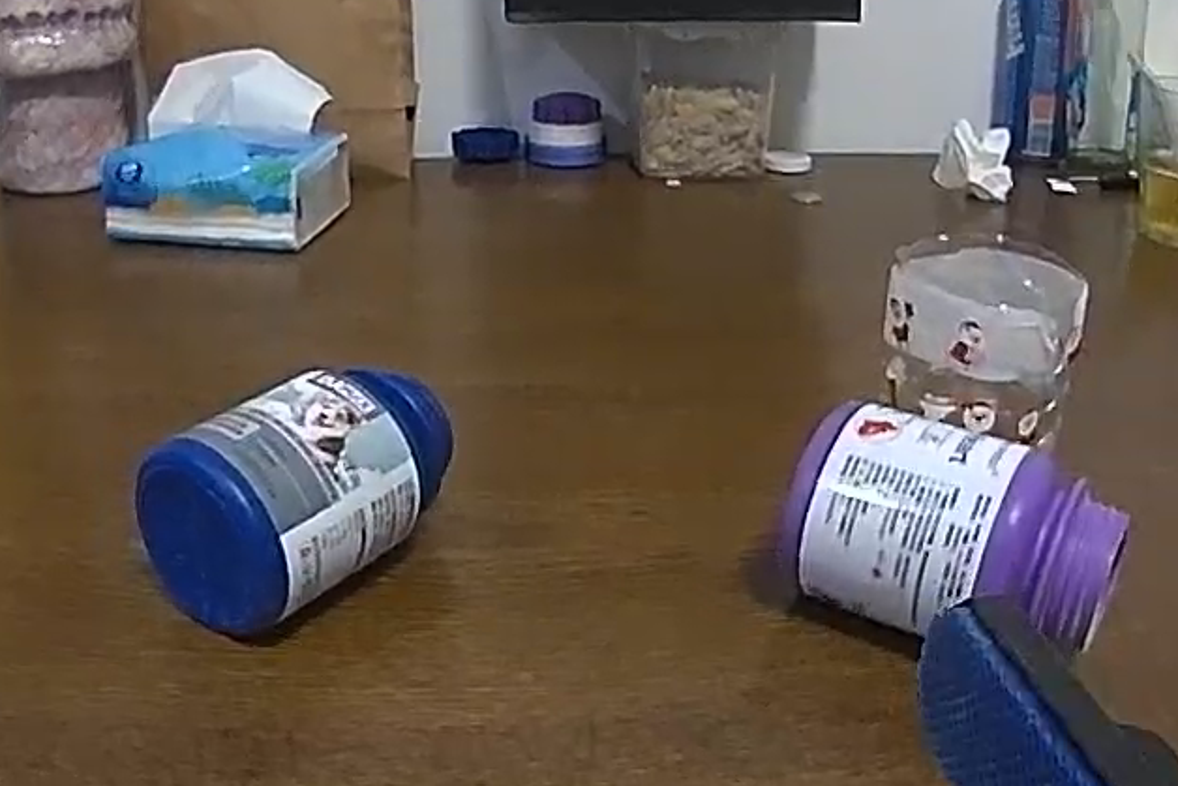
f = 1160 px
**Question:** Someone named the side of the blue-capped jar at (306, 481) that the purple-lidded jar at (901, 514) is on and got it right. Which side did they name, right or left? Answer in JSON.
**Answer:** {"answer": "right"}

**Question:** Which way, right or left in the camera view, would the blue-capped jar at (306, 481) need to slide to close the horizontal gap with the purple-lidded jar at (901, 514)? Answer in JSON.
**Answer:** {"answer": "right"}

